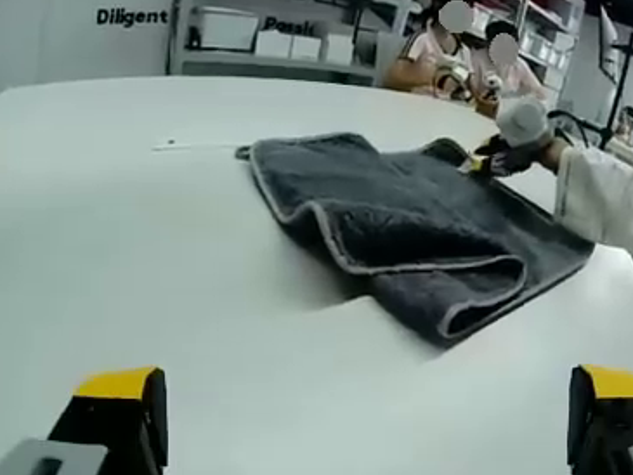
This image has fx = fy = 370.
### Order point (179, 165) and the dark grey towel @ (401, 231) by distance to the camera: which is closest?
Going with the dark grey towel @ (401, 231).

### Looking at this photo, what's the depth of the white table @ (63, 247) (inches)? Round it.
I'd say 10 in.

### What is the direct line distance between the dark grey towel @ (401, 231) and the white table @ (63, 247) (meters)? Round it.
Around 0.29 m.

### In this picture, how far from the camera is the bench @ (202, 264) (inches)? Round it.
Looks like 11 in.

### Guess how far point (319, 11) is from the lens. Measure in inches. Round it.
Roughly 102 in from the viewpoint.

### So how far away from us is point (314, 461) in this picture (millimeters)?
Maybe 162 mm.

